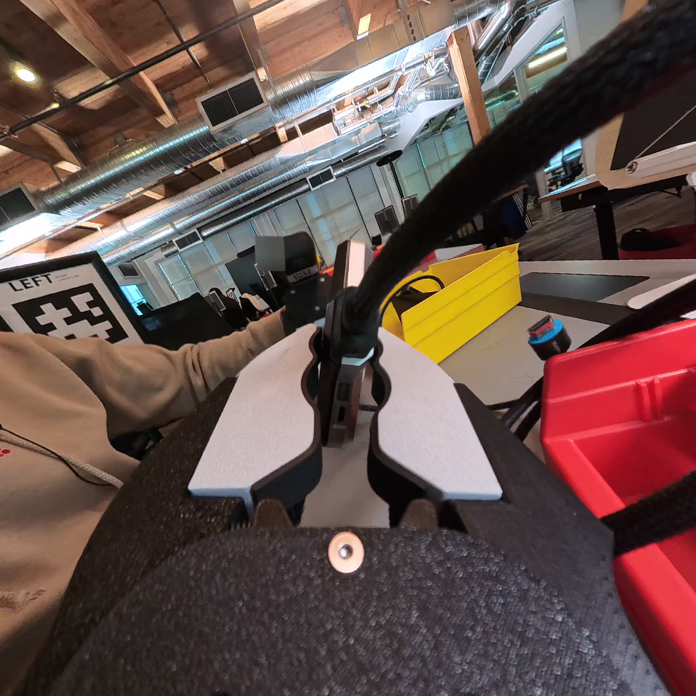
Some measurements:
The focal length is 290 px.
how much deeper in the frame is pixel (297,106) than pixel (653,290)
297.5 centimeters.
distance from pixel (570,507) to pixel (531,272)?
72.9 centimeters.
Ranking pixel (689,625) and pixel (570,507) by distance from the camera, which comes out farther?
Pixel (689,625).
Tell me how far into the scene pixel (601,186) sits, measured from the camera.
171.8 centimeters.
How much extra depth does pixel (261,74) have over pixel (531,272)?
272.6 centimeters.
